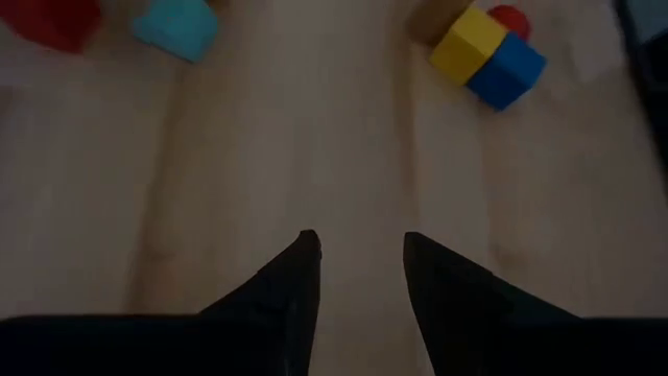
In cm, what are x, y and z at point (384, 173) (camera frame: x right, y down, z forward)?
(2.8, -1.1, 19.7)

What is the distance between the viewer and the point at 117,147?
16.8 cm

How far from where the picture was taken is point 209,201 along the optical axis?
0.170m

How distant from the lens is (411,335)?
0.562 ft

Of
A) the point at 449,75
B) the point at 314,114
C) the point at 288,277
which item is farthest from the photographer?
the point at 449,75

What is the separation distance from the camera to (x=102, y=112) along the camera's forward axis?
172mm

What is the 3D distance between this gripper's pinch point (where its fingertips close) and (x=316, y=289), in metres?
0.025

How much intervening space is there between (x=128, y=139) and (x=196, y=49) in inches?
2.41

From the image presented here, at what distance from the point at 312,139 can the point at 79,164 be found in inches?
4.58

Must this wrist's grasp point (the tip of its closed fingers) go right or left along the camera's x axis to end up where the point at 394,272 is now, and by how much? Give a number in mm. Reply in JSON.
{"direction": "right", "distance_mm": 20}

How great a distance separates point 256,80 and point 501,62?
0.148 meters

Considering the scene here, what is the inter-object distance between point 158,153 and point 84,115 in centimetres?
4.1

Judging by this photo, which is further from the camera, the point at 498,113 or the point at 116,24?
the point at 498,113

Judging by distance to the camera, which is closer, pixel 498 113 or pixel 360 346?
pixel 360 346

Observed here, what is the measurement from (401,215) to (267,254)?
0.251 feet

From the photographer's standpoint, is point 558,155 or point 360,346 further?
point 558,155

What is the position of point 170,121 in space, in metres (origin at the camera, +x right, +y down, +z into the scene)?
(-0.088, -0.037, 0.179)

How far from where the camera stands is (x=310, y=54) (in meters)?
0.212

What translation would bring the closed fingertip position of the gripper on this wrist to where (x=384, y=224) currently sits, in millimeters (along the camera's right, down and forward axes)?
(16, -1, 78)

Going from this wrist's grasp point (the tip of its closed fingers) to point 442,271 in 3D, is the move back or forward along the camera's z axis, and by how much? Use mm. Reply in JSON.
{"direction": "back", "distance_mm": 32}

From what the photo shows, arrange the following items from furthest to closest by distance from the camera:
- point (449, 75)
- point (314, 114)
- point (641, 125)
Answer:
point (641, 125) → point (449, 75) → point (314, 114)

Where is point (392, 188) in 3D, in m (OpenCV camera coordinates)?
(0.032, -0.002, 0.195)

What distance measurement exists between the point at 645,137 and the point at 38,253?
38.9 cm

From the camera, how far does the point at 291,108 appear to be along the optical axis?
0.647 ft

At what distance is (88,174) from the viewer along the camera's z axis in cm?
16.1

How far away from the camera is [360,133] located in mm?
202

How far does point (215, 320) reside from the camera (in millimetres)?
35
